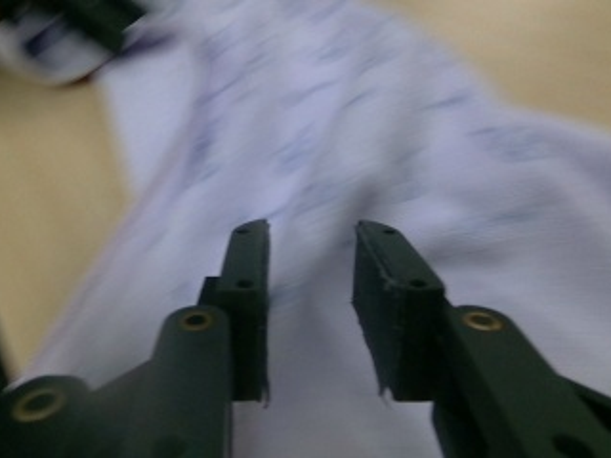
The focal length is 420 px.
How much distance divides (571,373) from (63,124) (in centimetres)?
27.5

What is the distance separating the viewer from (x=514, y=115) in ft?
0.634

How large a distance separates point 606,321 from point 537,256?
1.10 inches

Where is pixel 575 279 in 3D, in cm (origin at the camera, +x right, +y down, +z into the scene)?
(8.7, 1.6, 14.0)

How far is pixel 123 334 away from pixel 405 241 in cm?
11.9

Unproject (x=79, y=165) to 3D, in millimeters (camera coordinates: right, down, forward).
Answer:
(-125, -35, 220)

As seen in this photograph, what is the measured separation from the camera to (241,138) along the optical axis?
209 mm

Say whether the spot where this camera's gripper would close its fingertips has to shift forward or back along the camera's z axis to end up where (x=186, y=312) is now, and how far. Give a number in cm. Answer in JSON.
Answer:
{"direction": "back", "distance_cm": 4.1}

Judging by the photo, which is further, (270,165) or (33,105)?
(33,105)

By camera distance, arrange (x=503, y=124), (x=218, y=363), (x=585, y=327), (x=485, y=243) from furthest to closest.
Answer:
1. (x=503, y=124)
2. (x=485, y=243)
3. (x=585, y=327)
4. (x=218, y=363)

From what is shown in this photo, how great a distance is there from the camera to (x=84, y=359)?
0.152m

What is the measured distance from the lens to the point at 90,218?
7.73 inches

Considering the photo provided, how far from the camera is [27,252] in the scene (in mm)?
188

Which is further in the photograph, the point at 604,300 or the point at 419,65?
the point at 419,65

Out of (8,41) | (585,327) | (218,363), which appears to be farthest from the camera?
(8,41)

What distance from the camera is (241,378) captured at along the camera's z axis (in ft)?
0.253

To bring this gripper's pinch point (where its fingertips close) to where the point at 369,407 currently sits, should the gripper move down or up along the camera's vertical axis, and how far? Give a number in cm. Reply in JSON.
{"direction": "down", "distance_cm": 3.8}

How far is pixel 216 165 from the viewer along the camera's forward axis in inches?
7.92

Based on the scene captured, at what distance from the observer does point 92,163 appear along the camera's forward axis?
0.722 feet

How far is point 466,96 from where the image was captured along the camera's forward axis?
20.4 cm

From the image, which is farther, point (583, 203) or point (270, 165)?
point (270, 165)

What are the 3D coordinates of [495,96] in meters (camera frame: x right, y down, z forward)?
(0.092, -0.065, 0.208)

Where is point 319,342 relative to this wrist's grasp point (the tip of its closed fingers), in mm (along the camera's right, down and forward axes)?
(3, 25, 12)

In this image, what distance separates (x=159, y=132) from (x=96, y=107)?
6.1cm

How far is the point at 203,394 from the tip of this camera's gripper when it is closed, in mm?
62

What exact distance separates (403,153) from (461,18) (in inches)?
4.77

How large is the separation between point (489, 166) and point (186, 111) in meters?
0.157
